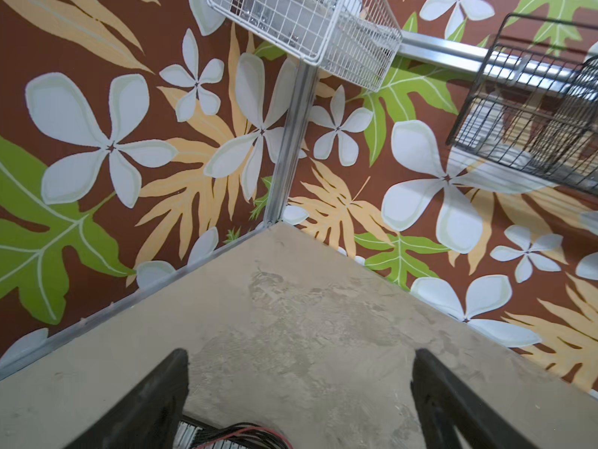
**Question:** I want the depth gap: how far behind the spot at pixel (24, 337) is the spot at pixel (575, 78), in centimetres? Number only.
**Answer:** 5.1

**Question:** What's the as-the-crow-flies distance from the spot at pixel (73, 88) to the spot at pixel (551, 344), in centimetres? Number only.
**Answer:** 76.3

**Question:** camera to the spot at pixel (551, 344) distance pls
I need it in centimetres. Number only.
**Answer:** 45.4

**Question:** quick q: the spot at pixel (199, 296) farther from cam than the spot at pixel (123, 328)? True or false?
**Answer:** true

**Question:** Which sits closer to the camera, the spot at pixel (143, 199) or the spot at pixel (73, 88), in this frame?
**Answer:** spot at pixel (73, 88)

